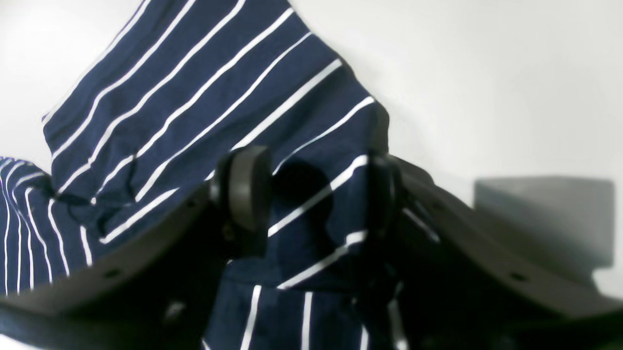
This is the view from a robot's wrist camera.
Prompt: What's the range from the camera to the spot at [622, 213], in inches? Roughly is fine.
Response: About 3 inches

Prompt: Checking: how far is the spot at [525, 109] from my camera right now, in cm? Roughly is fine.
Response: About 9 centimeters

